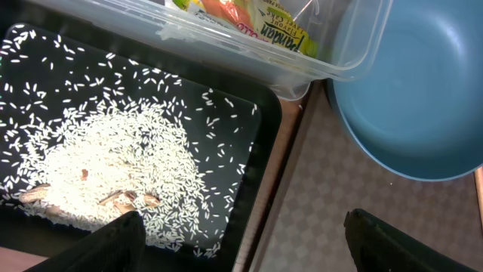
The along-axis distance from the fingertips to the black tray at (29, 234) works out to 8.5 centimeters.
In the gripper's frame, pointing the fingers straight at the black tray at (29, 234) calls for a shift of 19.1 centimeters left and 10.2 centimeters down.
